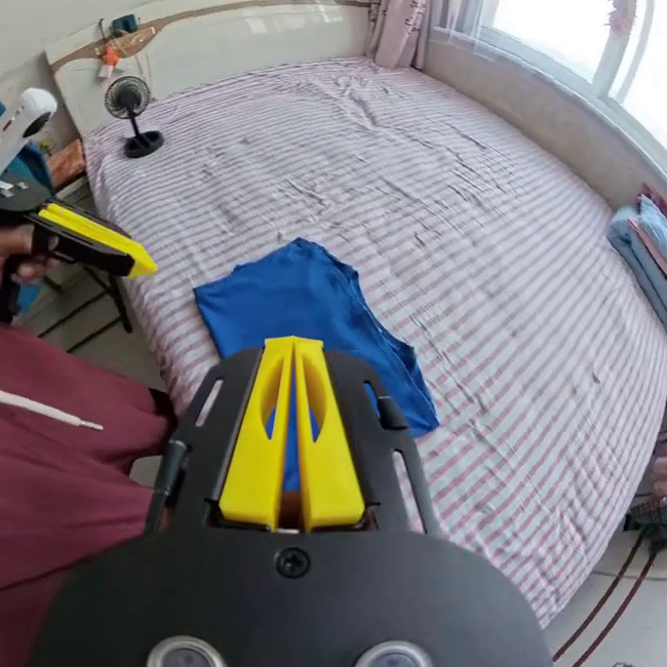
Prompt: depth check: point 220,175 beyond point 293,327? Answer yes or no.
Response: Yes

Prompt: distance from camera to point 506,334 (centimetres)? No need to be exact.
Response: 98

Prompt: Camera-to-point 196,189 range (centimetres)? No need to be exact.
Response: 112

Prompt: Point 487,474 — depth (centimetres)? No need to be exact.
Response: 76

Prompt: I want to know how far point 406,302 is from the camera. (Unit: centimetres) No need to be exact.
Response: 98

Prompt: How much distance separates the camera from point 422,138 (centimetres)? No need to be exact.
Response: 148

